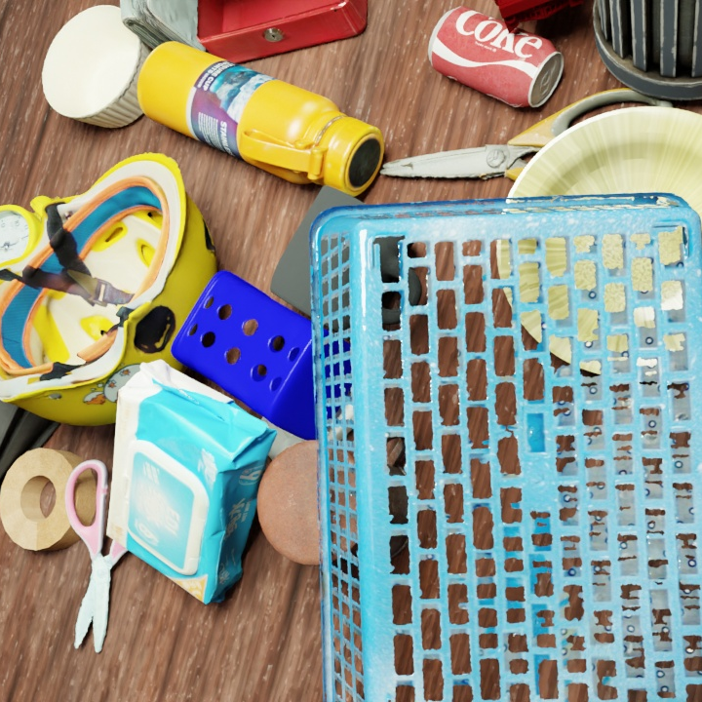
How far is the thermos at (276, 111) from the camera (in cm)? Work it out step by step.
Opposite edges: (139, 72), (380, 168)
Physical span parallel to the image plane ~ 22.7 cm
Span in the image = sqrt((380 - 139)**2 + (168 - 72)**2) = 259 px
Focal length ~ 890 px
Depth = focal length * physical span / span in the image = 890 * 22.7 / 259 = 78.0 cm
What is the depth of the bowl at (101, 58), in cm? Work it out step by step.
Opposite edges: (103, 4), (103, 127)
Physical span parallel to the image plane ~ 12.1 cm
Span in the image = 127 - 4 = 123 px
Depth = focal length * physical span / span in the image = 890 * 12.1 / 123 = 87.6 cm
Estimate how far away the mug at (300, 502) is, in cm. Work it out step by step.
Opposite edges: (394, 439), (294, 562)
Physical span parallel to the image plane ~ 11.8 cm
Span in the image = sqrt((394 - 294)**2 + (562 - 439)**2) = 159 px
Depth = focal length * physical span / span in the image = 890 * 11.8 / 159 = 66.1 cm
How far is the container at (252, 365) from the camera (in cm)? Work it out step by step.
Opposite edges: (171, 346), (316, 433)
Physical span parallel to the image plane ~ 13.2 cm
Span in the image = sqrt((316 - 171)**2 + (433 - 346)**2) = 169 px
Depth = focal length * physical span / span in the image = 890 * 13.2 / 169 = 69.5 cm
